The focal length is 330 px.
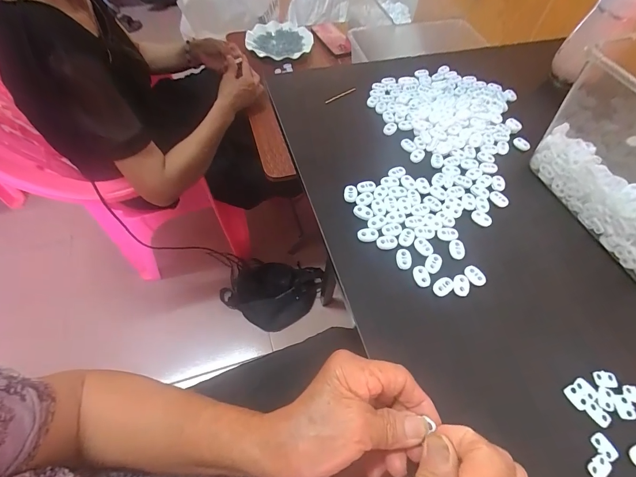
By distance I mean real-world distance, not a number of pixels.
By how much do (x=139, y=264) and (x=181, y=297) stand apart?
1.210ft

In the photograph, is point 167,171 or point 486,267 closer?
point 486,267

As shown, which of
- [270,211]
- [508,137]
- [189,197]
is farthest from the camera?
[270,211]

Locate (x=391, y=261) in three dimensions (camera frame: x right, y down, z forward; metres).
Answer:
(0.077, 0.024, 0.339)

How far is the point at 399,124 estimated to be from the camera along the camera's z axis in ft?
1.473

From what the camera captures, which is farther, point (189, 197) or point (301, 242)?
point (301, 242)

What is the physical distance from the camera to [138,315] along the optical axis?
1.397 metres

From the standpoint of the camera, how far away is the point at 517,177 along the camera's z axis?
16.18 inches

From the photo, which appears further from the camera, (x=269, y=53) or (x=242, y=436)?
(x=269, y=53)

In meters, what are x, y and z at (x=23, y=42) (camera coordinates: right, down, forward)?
(-0.459, -0.304, 0.506)

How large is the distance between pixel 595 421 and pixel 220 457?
11.95 inches

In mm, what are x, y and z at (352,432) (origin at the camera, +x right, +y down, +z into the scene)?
(21, 117, 196)

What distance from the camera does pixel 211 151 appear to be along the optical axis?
689mm

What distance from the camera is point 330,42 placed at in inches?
39.75

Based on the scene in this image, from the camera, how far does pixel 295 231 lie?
1.057m

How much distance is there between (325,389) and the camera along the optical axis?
21.0 centimetres

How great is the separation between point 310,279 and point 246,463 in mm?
894

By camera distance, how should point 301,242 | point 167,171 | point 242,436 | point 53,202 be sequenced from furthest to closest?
point 53,202 → point 301,242 → point 167,171 → point 242,436

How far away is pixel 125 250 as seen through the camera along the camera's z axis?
3.332 feet

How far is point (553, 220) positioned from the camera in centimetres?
38.1

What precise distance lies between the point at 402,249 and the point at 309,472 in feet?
0.713

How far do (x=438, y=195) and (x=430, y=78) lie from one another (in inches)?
9.42

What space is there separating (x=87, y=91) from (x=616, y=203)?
75.0 cm
